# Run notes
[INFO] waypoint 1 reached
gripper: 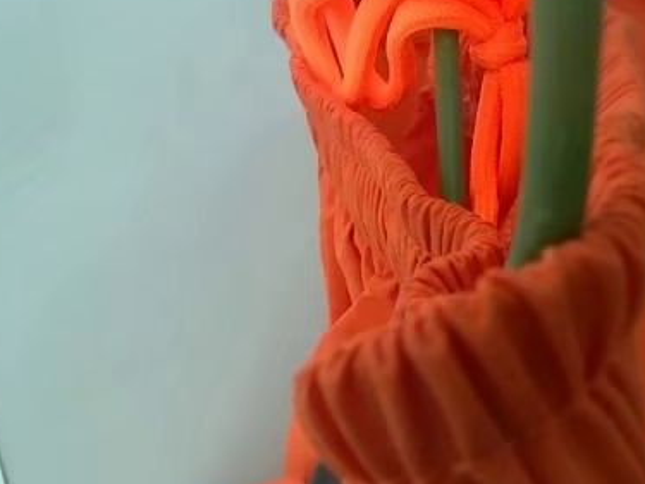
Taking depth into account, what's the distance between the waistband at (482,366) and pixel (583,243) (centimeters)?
1.6 cm or so.
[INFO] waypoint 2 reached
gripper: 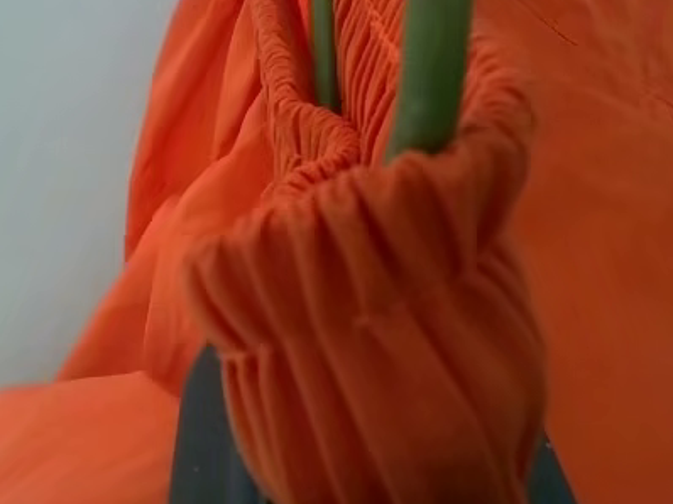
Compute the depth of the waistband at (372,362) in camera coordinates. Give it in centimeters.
That's 6.8 cm.
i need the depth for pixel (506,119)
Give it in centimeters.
7.2 cm.
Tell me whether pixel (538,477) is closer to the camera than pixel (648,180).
Yep
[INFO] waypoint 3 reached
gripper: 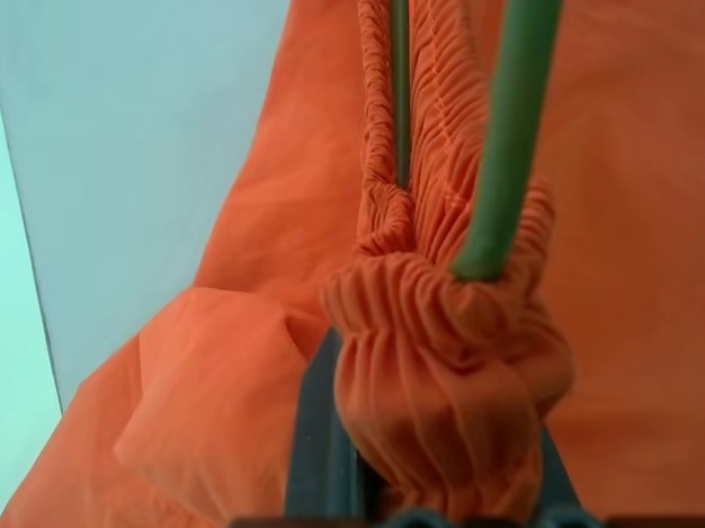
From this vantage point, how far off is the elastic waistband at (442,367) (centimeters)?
Around 6.4 cm.
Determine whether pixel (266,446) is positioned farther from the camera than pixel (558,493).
Yep
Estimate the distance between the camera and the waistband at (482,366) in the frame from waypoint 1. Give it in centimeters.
The depth is 6.4 cm.
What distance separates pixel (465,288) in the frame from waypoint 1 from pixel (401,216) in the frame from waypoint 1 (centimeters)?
The distance is about 2.0 cm.
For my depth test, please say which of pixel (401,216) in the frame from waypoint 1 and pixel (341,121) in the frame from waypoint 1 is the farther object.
I think pixel (341,121) in the frame from waypoint 1.
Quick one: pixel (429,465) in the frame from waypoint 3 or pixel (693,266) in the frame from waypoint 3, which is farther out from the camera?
Pixel (693,266) in the frame from waypoint 3, I'd say.
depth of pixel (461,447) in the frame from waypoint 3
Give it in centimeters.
The depth is 6.3 cm.
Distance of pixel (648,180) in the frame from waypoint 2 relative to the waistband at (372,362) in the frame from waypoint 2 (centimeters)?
That's roughly 14.6 cm.
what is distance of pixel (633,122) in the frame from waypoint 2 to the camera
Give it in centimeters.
19.0 cm, roughly.
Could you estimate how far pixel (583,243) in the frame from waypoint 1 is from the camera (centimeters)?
It's 6.6 cm away.
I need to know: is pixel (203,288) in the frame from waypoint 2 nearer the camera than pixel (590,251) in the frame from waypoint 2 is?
Yep
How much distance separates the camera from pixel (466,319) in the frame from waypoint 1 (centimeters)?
About 6.4 cm.
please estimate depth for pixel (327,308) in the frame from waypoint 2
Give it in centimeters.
The depth is 6.8 cm.
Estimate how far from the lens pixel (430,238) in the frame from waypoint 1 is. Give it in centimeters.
It's 9.2 cm away.
